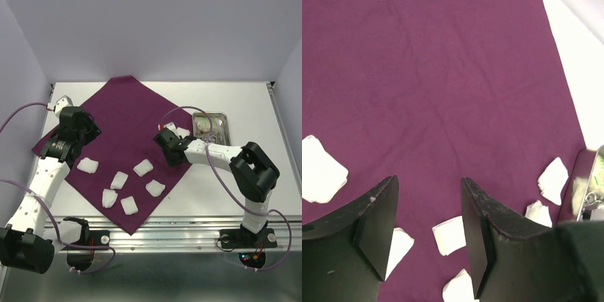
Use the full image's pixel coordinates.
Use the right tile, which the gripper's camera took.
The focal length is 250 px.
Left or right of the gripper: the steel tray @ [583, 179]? Right.
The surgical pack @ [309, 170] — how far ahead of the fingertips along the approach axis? About 9.2 centimetres.
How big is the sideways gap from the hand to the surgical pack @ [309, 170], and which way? 15.1 centimetres to the left.
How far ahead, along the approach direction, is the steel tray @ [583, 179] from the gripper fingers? About 18.6 centimetres.
